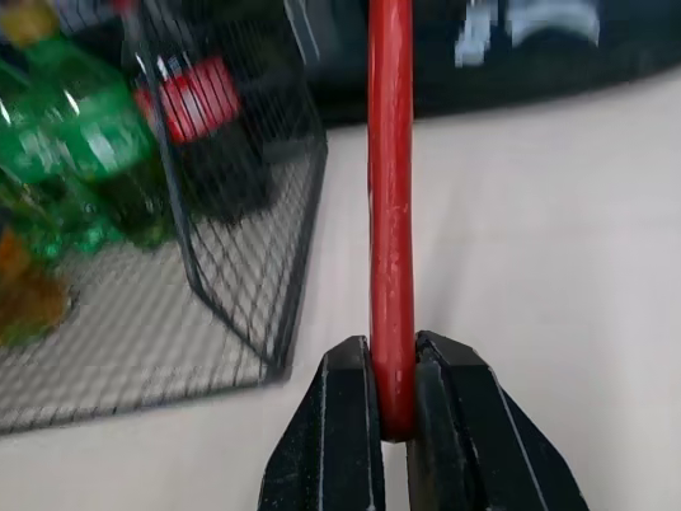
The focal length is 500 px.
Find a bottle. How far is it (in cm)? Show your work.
Location: (99, 130)
Endpoints: (57, 139), (132, 100)
Apparent size = sqrt((132 - 57)^2 + (139 - 100)^2) = 85 px
Actual size: about 5.3 cm
Distance from the camera = focal length * actual size / apparent size = 500 * 5.3 / 85 = 31.2 cm
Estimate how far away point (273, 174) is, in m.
0.346
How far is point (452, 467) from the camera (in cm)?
6.4
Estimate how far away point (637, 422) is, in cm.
16.3
